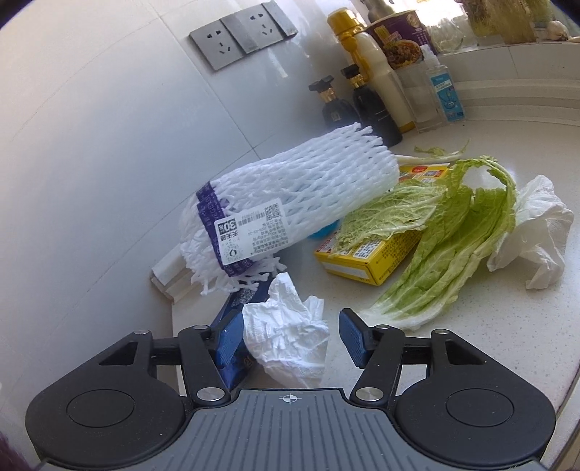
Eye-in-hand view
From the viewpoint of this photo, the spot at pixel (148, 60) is 0.297 m away.
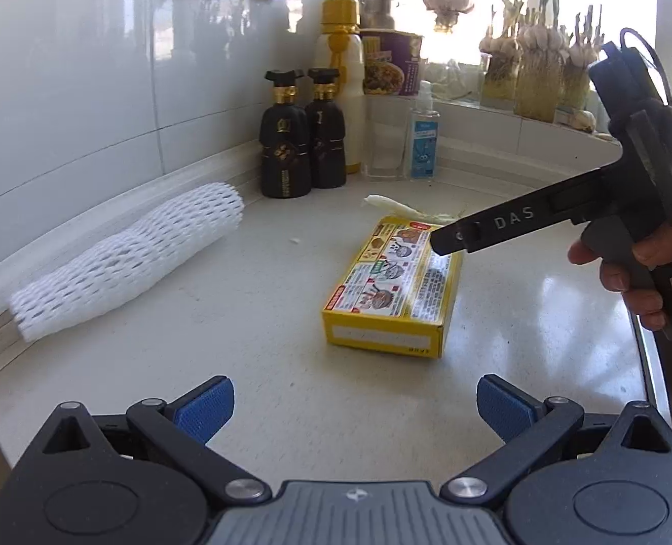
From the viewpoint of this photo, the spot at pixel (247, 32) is 0.364 m away.
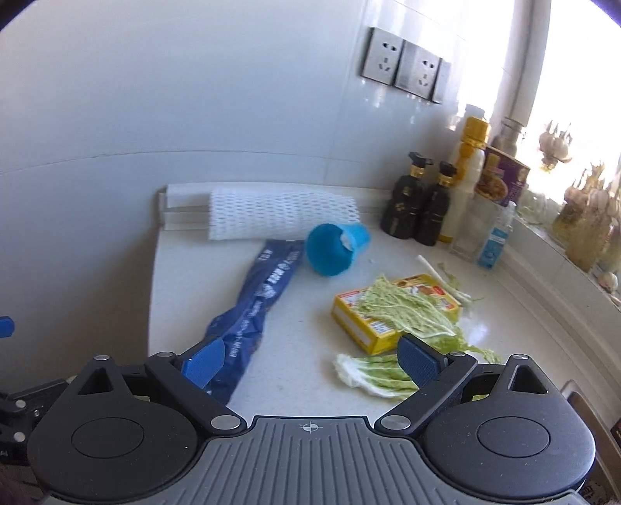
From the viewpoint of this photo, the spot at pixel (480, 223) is 0.470 m away.
